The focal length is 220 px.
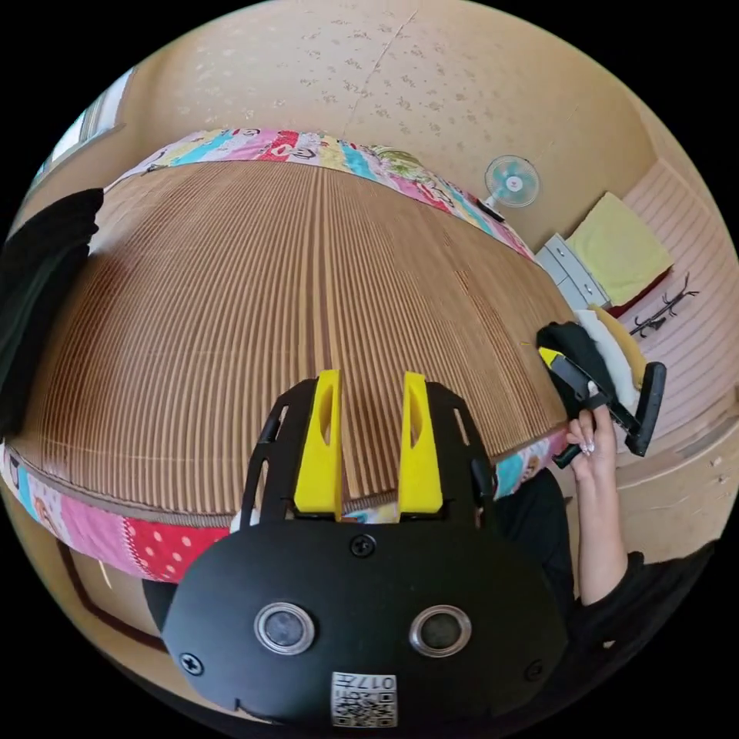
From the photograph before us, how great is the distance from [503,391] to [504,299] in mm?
280

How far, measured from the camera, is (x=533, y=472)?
27.0cm

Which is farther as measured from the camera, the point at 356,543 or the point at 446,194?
the point at 446,194

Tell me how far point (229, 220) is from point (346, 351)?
285mm

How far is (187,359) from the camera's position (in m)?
0.157

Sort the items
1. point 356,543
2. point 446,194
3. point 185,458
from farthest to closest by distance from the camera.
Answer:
point 446,194 > point 185,458 > point 356,543

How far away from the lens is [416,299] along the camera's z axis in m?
0.303

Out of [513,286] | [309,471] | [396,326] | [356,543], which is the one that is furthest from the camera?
[513,286]

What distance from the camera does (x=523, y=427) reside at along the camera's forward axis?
280mm

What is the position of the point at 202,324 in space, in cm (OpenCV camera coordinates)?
(-17.2, -5.4, 17.5)

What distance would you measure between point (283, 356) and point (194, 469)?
127 millimetres

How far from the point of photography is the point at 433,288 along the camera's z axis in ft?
1.110

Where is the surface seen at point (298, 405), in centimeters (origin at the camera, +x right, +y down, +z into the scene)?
(-3.4, 1.2, 9.5)

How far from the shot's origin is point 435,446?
8.0 cm

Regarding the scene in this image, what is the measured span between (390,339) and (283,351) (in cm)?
12.0

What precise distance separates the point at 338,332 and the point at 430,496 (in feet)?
0.634

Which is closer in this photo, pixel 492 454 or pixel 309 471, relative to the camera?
pixel 309 471

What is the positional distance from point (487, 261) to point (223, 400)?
682mm

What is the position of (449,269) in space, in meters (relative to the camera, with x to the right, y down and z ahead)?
(0.155, -0.219, 0.392)

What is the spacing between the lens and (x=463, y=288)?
1.240ft

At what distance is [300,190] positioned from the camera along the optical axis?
1.098ft

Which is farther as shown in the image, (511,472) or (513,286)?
(513,286)

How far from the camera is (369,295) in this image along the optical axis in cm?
27.0
